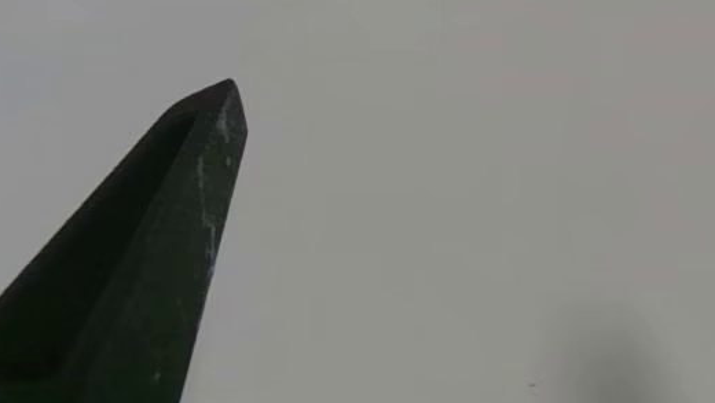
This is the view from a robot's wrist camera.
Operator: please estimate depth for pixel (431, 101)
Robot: Roughly 26.4 cm.
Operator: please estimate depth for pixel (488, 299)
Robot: Roughly 21.3 cm.
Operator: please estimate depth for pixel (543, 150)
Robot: Roughly 24.0 cm.
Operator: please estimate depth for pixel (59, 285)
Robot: Roughly 9.1 cm.
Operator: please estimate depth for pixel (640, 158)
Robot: Roughly 23.1 cm.
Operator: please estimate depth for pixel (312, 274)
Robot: Roughly 23.1 cm.
